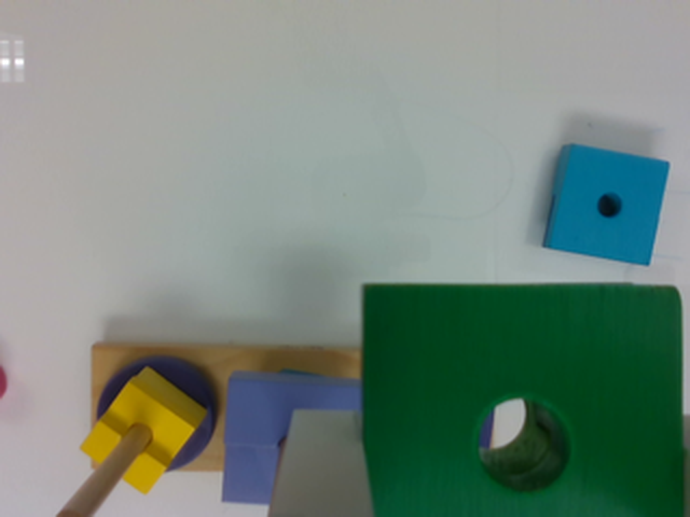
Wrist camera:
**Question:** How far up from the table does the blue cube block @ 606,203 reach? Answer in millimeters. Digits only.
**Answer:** 23

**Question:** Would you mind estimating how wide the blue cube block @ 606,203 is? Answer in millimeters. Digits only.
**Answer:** 68

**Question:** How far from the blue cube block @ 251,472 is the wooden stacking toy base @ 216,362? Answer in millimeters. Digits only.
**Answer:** 86

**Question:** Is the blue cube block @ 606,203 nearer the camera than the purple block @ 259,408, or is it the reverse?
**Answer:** purple block

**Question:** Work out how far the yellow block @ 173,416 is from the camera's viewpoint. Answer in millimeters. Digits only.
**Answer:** 406

